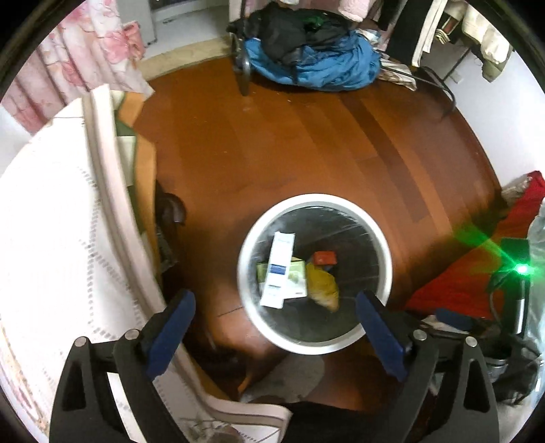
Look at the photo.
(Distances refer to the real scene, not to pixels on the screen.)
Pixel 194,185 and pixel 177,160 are 12 cm apart.
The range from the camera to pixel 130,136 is 23 cm.
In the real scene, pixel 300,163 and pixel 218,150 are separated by 27 cm, point to point.
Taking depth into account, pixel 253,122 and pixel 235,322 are 65 cm apart.
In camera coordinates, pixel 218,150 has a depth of 63 cm.
